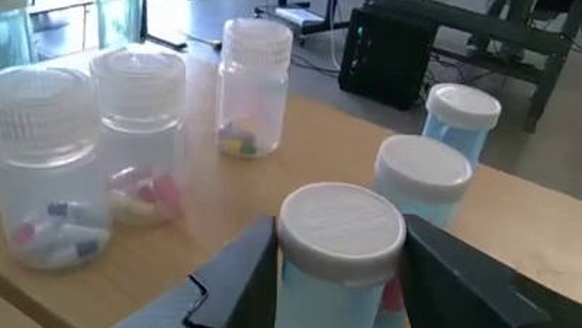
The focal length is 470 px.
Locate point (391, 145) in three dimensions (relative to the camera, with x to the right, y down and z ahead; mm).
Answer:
(28, -5, 132)

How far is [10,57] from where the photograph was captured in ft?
0.716

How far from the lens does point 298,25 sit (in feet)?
11.363

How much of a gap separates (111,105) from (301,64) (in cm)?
302.9

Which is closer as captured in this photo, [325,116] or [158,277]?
[158,277]

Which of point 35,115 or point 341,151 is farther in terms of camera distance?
point 341,151

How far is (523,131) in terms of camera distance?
2.729 metres

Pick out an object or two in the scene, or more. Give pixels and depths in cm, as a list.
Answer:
- medicine bottle [331, 272]: 9.3 cm

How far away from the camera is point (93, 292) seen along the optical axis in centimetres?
15.3

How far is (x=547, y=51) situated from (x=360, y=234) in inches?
113.84

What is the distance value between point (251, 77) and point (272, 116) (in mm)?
24

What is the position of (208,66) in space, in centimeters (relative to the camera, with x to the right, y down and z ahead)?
(-5.7, -6.8, 32.7)

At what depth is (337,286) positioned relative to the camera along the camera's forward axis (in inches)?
3.77

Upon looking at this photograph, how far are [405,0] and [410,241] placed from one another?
9.236 feet

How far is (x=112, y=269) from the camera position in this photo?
0.530ft

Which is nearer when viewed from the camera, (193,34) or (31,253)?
(31,253)

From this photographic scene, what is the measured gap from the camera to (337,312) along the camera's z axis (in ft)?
0.331

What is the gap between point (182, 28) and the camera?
10.835ft
